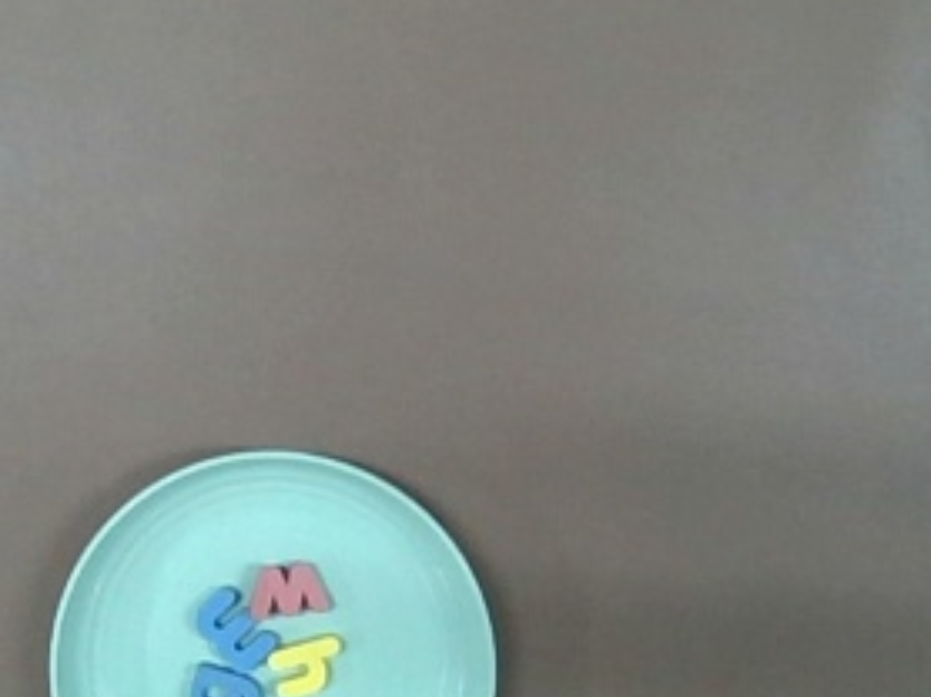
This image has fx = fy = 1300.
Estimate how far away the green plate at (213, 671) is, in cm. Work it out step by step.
Actual size ≈ 19.9 cm
Opposite edges: (51, 671), (493, 671)
Size in the image = 493 - 51 = 442 px
Depth = focal length × actual size / size in the image = 1300 × 19.9 / 442 = 58.5 cm
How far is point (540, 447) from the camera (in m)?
0.60
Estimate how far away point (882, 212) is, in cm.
59.7
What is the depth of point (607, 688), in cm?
60.6
